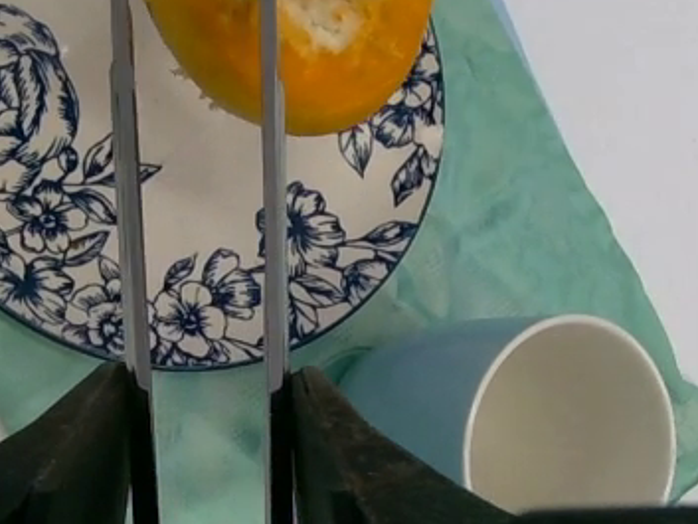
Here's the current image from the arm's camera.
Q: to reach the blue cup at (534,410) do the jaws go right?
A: yes
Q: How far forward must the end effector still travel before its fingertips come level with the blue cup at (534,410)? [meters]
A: 0.062 meters
